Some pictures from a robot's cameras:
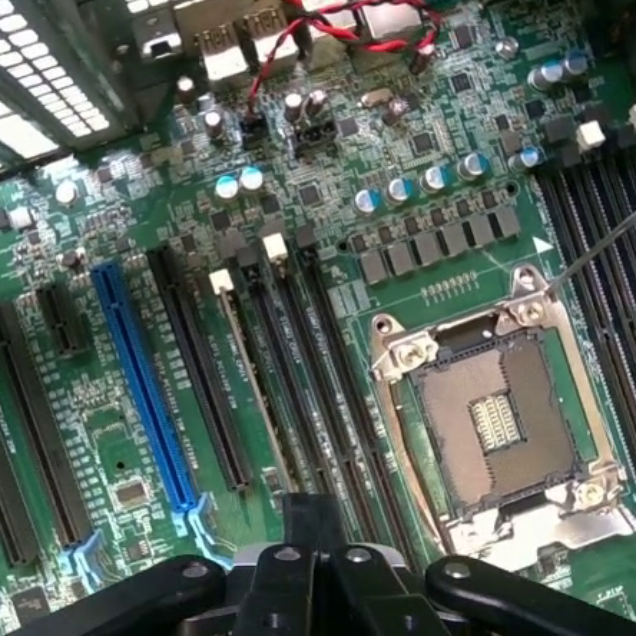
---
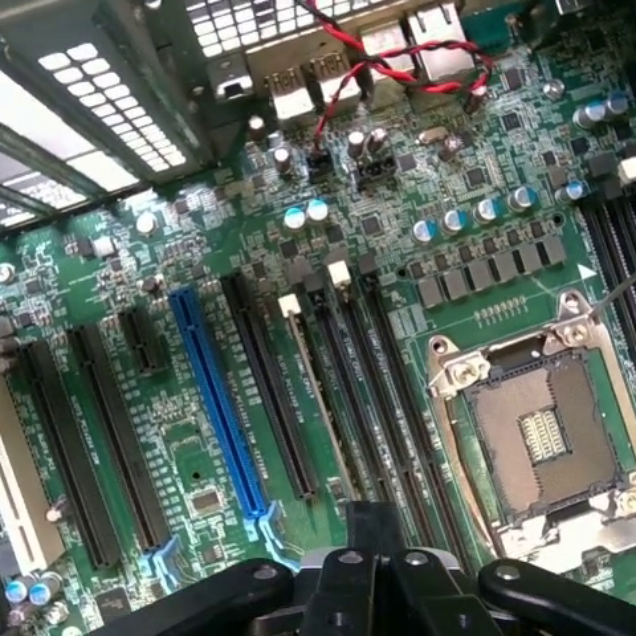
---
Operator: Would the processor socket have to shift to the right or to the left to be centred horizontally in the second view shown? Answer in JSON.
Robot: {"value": "left"}
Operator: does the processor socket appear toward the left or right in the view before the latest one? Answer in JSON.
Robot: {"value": "right"}
